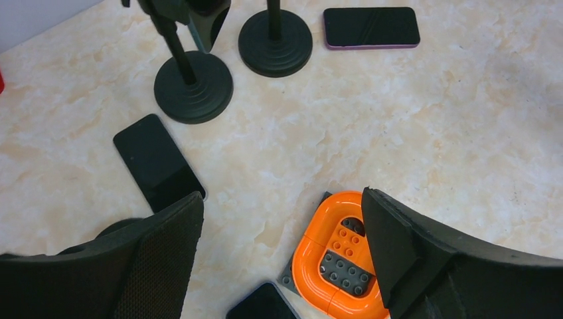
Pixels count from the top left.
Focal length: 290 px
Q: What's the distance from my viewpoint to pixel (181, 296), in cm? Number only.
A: 11.4
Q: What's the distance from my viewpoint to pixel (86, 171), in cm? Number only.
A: 38.6
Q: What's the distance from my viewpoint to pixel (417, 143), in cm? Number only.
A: 39.9
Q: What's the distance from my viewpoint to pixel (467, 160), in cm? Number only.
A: 39.2
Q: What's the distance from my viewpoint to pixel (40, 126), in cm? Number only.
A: 40.3
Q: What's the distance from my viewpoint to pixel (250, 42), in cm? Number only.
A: 42.1
